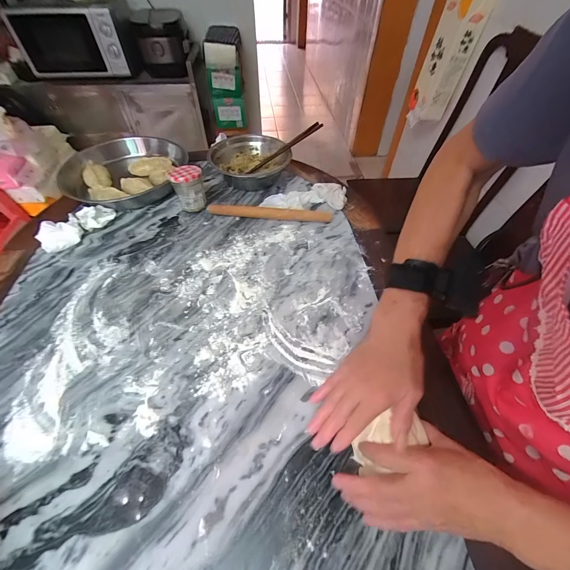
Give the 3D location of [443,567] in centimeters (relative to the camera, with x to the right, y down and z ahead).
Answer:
(16.7, 29.7, 29.0)

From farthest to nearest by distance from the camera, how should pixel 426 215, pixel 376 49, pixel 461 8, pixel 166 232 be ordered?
pixel 376 49 → pixel 461 8 → pixel 166 232 → pixel 426 215

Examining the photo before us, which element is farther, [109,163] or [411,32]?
[411,32]

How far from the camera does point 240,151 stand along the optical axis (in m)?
0.77

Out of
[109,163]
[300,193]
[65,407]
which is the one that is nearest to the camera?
[65,407]

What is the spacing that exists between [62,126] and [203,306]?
6.434 feet

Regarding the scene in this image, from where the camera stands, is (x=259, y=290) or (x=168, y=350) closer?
(x=168, y=350)

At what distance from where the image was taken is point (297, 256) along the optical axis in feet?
1.89

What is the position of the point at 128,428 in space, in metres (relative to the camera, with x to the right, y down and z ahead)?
(-0.209, 0.192, 0.369)

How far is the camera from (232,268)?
55.1 centimetres

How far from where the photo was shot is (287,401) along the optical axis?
39.4cm

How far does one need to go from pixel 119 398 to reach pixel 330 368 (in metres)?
0.31

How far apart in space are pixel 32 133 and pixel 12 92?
38.4 centimetres

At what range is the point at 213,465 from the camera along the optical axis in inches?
13.57

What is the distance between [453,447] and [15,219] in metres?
1.90

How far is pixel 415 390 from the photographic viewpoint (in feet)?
0.95

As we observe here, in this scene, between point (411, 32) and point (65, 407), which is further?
point (411, 32)

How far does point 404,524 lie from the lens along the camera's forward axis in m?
0.27

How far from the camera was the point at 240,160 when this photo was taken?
2.511 feet

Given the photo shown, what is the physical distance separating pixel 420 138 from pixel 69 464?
5.365 ft

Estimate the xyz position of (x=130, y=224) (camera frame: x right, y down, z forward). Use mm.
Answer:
(-356, -139, 634)

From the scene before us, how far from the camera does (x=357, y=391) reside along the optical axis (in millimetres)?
313

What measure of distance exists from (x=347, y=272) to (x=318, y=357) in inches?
7.63
